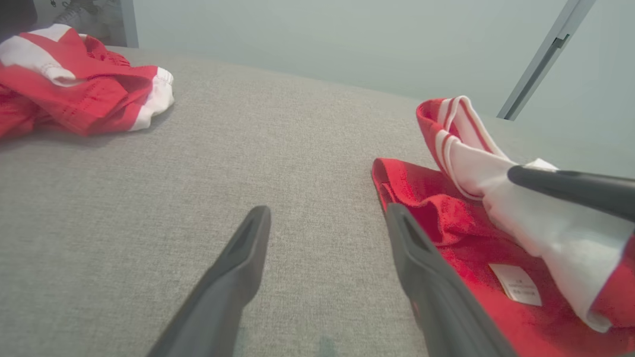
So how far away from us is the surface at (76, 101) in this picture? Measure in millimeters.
206

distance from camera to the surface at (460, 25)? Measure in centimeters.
65.6

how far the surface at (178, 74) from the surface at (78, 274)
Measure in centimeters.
25.6

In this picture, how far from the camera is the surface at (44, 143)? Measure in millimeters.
219

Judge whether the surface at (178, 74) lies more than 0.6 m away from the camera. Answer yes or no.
no

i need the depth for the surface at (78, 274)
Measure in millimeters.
157

